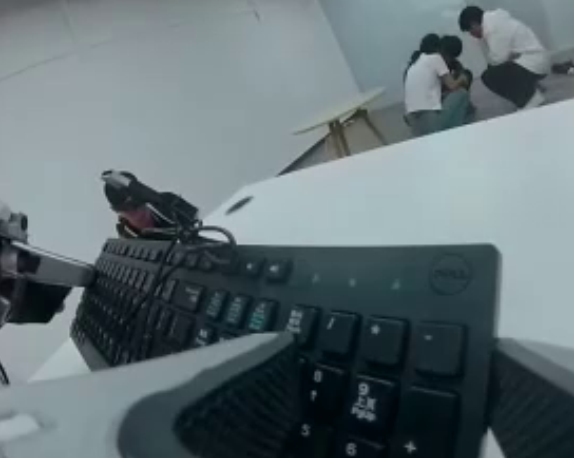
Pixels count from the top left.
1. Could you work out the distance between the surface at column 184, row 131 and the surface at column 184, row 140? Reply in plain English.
Measured point to point, the surface at column 184, row 131 and the surface at column 184, row 140 are 0.08 m apart.
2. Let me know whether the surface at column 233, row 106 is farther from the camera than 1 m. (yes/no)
yes
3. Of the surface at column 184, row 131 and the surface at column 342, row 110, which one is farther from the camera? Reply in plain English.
Of the surface at column 342, row 110 and the surface at column 184, row 131, the one farther from the camera is the surface at column 184, row 131.
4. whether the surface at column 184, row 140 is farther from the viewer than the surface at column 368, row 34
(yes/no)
no
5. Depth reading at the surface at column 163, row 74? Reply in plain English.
The image puts the surface at column 163, row 74 at a depth of 2.73 m.
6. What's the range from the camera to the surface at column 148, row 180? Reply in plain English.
The image puts the surface at column 148, row 180 at a depth of 2.65 m.
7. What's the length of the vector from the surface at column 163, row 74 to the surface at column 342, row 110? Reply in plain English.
Between the surface at column 163, row 74 and the surface at column 342, row 110, the distance is 2.07 m.
